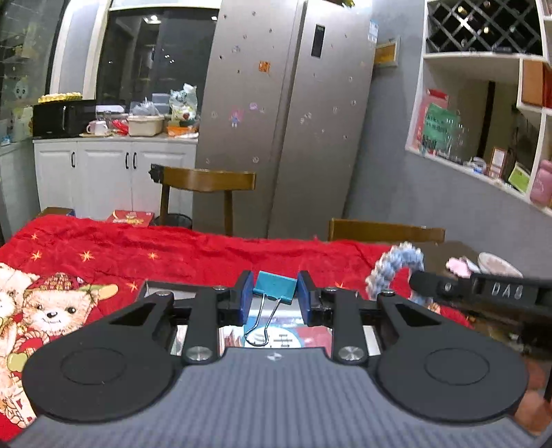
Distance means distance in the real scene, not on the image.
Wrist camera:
Measure pixel x=466, y=222 to pixel x=103, y=78, straight line. No need to be exact. -> Roughly 2.6m.
distance from camera to pixel x=450, y=225? No need to be exact. -> Roughly 0.9m.
Tell me the distance between the camera and pixel x=466, y=222. No need to be exact. -> Roughly 0.8m.
